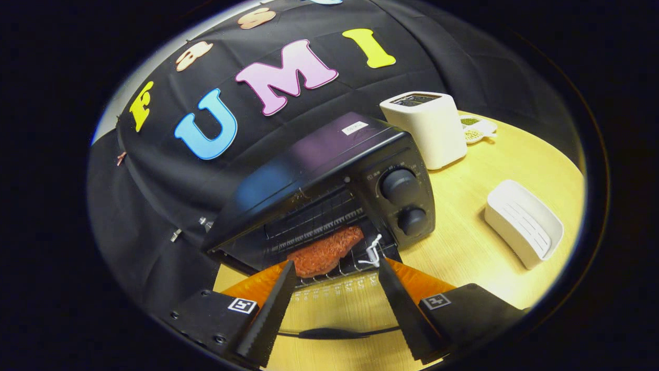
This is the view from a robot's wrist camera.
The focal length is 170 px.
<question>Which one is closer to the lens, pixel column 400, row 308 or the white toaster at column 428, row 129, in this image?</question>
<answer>Pixel column 400, row 308.</answer>
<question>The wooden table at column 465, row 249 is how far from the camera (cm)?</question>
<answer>Approximately 16.0 cm.</answer>
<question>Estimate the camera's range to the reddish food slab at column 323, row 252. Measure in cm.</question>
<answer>Approximately 19.6 cm.</answer>
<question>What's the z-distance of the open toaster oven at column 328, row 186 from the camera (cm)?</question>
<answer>Approximately 14.9 cm.</answer>
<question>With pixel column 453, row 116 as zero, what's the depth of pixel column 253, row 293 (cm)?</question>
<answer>Approximately -14.9 cm.</answer>
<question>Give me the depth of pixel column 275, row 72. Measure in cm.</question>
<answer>Approximately 52.9 cm.</answer>
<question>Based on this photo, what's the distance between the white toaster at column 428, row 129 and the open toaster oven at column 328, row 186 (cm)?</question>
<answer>Approximately 24.0 cm.</answer>
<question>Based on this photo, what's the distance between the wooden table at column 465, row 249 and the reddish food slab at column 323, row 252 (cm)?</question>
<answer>Approximately 19.2 cm.</answer>
